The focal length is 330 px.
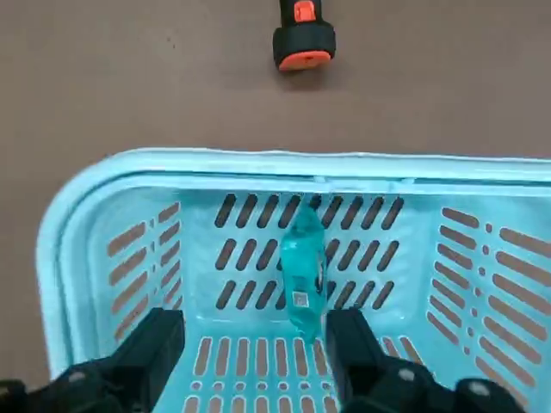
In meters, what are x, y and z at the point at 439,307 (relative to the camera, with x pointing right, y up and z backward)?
(0.165, -0.100, -0.339)

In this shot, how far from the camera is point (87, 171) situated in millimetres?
156

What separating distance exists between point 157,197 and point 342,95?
19.7 centimetres

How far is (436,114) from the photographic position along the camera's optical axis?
0.332 metres

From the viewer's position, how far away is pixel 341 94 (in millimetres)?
323

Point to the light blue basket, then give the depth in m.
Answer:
[257, 163], 0.156 m

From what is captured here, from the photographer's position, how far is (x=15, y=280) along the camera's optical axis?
0.350 meters

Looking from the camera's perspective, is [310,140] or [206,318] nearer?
[310,140]

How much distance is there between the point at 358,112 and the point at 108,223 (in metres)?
0.248

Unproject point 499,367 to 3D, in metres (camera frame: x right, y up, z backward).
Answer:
(0.179, -0.128, -0.267)

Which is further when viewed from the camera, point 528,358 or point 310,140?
point 310,140

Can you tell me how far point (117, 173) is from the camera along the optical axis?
15.6 centimetres

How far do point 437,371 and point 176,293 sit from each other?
0.845 feet

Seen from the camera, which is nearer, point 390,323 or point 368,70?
point 368,70

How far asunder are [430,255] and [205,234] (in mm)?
239

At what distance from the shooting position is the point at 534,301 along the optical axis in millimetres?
238

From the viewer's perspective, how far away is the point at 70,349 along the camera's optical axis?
6.97 inches

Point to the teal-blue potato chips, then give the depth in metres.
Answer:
(303, 268), 0.311 metres

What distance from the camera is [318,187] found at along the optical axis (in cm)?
16.6
